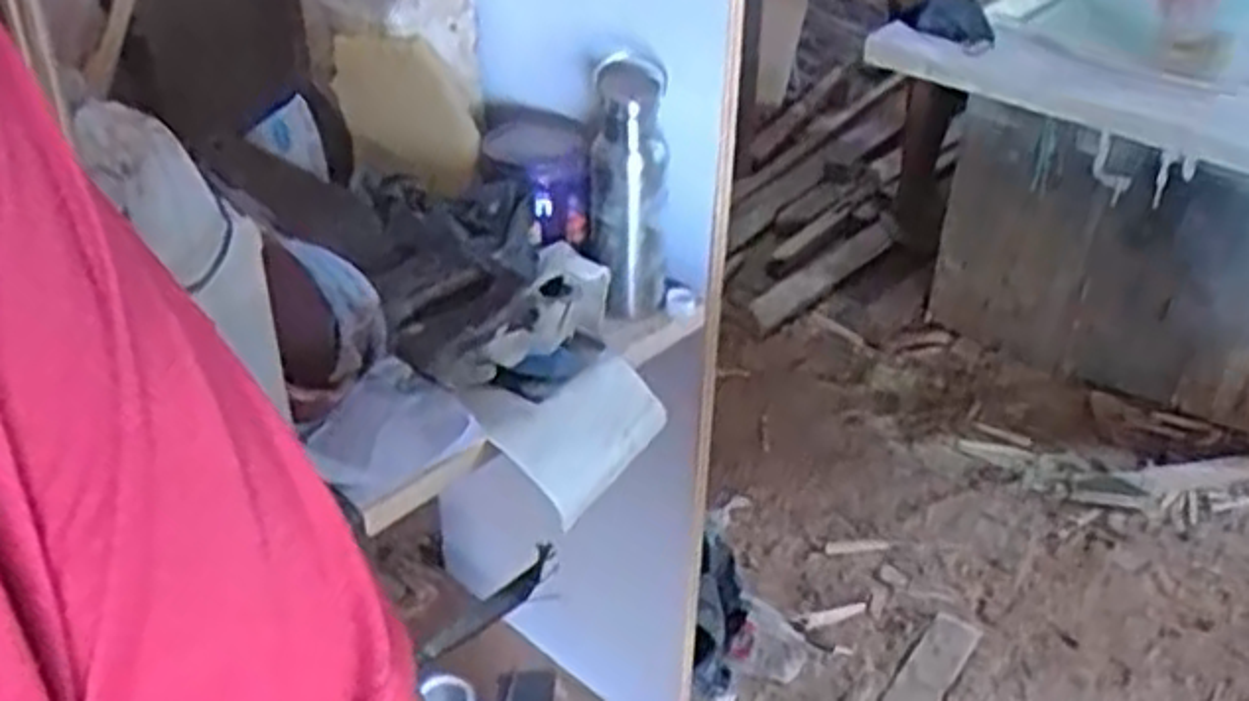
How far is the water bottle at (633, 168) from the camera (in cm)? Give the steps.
Opposite edges: (631, 52), (626, 320)
Real span ≈ 25.1 cm
Apparent span = √((631 - 626)² + (320 - 52)²) = 268 px
Focal length ≈ 1180 px
Depth = focal length · real span / apparent span = 1180 · 25.1 / 268 = 110.5 cm
